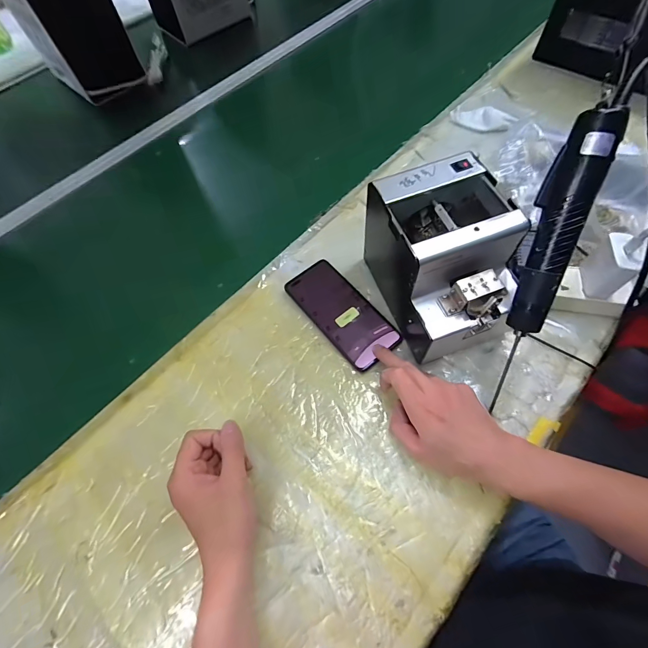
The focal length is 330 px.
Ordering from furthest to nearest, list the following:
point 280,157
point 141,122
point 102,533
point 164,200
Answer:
point 280,157
point 141,122
point 164,200
point 102,533

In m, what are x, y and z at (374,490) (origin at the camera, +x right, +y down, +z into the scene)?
(0.055, 0.181, 0.355)

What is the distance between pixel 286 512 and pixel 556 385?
34.3cm

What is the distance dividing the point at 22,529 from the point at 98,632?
14.0cm

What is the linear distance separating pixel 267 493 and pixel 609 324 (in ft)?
1.517

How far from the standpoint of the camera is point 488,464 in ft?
1.042

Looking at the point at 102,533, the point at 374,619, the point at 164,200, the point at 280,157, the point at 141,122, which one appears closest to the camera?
the point at 374,619

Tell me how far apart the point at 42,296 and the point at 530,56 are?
1146 millimetres

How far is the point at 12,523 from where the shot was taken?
0.356m

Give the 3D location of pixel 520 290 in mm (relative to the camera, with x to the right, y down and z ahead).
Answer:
(199, -33, 337)

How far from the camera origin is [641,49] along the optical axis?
1.869 ft

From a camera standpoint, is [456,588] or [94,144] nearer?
[456,588]

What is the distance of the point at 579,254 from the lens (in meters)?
0.445

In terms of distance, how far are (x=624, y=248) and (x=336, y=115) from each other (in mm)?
804

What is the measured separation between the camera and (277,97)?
960mm

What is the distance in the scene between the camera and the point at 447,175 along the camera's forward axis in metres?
0.367

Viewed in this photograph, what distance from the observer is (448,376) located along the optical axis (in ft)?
1.343

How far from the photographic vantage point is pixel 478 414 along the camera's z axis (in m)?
0.343

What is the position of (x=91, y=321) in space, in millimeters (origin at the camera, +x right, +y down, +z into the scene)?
(-576, -5, 824)

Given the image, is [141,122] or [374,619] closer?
[374,619]

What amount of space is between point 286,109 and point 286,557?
1067 millimetres

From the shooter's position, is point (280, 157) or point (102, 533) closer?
point (102, 533)

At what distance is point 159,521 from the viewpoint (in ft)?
1.157
